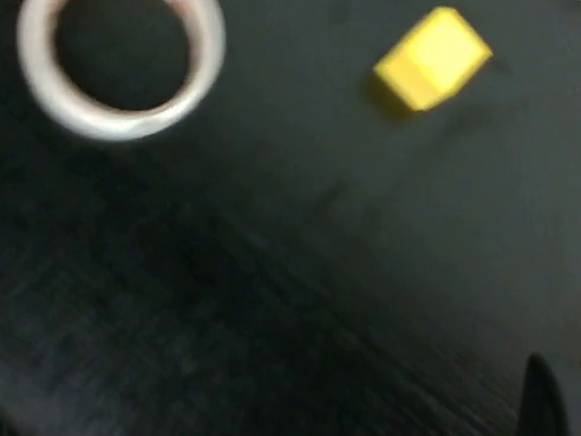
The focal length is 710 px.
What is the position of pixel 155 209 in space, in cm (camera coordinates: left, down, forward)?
(6.4, -0.4, 33.6)

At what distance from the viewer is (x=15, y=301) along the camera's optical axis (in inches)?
12.37

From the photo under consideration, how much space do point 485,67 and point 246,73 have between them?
138 millimetres

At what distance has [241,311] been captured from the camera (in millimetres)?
342

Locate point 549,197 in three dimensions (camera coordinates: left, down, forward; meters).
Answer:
(-0.144, -0.011, 0.400)

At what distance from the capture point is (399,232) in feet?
1.213

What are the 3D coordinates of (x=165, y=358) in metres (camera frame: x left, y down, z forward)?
(0.057, 0.065, 0.329)

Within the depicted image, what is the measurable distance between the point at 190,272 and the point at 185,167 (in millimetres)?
51

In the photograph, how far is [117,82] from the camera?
0.341 m

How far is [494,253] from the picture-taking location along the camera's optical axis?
38.4cm

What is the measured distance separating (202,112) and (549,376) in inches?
10.60

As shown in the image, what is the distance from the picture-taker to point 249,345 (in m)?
0.341

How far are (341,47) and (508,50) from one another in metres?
0.101

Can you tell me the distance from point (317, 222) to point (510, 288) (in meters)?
0.113

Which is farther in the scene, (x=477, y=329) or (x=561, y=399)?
(x=477, y=329)

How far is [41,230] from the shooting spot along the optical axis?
0.321 metres

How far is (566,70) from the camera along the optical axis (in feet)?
1.367

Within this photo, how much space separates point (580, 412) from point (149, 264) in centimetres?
26.2

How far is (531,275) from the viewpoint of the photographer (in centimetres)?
38.9

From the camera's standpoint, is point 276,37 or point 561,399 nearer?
point 561,399
